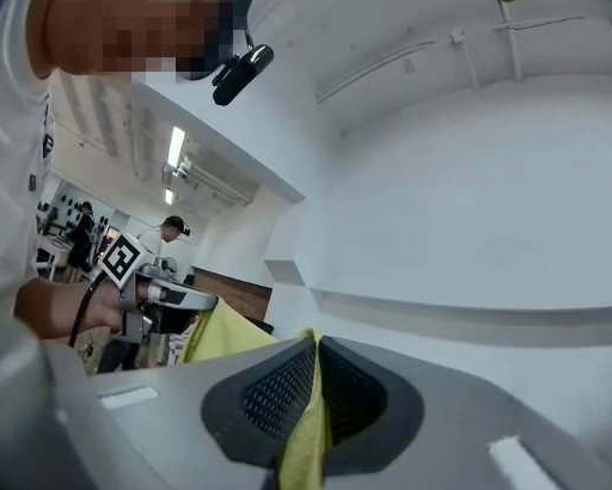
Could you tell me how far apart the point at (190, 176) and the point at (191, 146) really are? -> 51.1 cm
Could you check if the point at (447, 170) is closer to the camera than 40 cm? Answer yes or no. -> no
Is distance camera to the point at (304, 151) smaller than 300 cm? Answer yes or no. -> yes
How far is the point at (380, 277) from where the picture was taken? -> 86.9 cm
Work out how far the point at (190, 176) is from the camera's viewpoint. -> 267.6 cm
